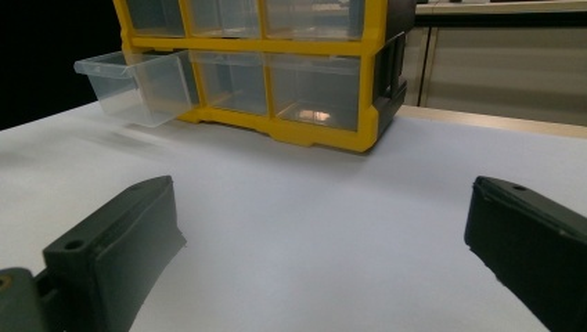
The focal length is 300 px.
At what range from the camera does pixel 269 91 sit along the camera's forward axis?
1.207 feet

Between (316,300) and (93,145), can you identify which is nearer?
(316,300)

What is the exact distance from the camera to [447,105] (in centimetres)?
136.9

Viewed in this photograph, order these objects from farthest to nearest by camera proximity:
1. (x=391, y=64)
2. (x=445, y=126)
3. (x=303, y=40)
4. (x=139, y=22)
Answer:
(x=139, y=22), (x=445, y=126), (x=391, y=64), (x=303, y=40)

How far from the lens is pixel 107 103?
1.342ft

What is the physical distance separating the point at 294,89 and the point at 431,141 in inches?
6.85

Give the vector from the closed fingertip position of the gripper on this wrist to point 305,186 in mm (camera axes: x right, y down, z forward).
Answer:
(3, 13, 181)

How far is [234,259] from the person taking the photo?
0.219 m

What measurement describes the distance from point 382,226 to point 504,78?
52.06 inches

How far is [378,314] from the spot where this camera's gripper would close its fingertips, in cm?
11.1

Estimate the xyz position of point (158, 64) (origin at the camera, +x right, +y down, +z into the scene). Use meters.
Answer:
(-0.167, -0.126, 0.373)

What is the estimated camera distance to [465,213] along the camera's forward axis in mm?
246

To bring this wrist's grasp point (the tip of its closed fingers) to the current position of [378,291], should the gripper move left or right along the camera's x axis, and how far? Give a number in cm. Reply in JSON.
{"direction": "right", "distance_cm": 4.5}

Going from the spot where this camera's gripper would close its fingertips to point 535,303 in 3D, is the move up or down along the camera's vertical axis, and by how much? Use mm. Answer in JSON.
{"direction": "down", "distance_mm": 29}

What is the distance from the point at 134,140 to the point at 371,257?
353 mm

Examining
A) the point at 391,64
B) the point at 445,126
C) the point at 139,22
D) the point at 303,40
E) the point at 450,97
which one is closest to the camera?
the point at 303,40

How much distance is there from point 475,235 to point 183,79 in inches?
15.87

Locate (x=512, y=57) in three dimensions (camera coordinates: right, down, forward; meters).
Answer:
(0.865, -0.426, 1.174)

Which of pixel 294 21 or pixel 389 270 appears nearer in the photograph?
pixel 389 270

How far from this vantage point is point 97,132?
447mm

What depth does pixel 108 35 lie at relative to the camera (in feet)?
3.337

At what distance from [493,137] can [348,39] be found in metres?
0.215

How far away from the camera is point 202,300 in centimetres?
19.1

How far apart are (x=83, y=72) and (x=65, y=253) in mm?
438

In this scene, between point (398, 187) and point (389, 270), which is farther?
point (398, 187)

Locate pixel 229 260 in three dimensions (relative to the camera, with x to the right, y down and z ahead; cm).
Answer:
(-4.6, 6.9, 21.8)

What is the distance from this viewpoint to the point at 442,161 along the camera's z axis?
31.9 centimetres
